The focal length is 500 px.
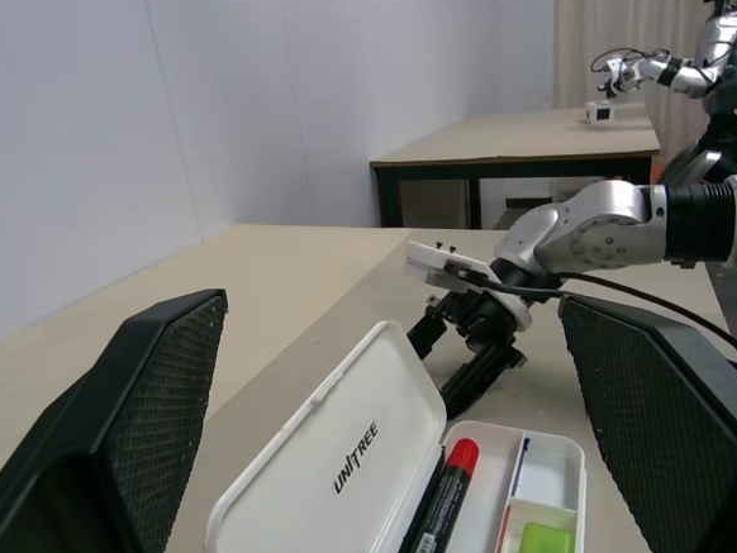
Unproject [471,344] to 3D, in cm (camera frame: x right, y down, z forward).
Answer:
(7.9, 5.3, 38.6)

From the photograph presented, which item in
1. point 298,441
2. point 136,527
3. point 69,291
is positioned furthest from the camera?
point 69,291

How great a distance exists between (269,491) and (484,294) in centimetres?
22.2

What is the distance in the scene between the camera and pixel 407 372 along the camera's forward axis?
32.8 centimetres

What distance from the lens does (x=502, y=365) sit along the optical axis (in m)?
0.384

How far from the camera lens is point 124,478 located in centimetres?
6.1

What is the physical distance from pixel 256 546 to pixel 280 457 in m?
0.037

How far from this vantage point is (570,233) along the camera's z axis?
35.1 centimetres

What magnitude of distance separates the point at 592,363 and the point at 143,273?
759mm

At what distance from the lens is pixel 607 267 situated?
360 millimetres

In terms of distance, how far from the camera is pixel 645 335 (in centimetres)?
7.5

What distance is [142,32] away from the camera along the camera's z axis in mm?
699

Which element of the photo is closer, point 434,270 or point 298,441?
point 298,441

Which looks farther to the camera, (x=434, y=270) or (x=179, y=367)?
(x=434, y=270)

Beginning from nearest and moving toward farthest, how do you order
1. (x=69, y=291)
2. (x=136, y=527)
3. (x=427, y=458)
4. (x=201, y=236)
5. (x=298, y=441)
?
(x=136, y=527), (x=298, y=441), (x=427, y=458), (x=69, y=291), (x=201, y=236)

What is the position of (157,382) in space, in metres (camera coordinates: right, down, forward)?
(-0.030, 0.015, 0.069)

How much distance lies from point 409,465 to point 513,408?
113 mm

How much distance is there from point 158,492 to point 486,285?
31.8 centimetres

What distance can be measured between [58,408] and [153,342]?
0.047 feet

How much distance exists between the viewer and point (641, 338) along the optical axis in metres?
0.076

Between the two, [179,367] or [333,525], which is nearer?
[179,367]

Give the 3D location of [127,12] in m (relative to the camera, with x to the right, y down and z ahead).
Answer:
(-0.333, -0.366, 0.676)

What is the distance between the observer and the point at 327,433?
9.92 inches
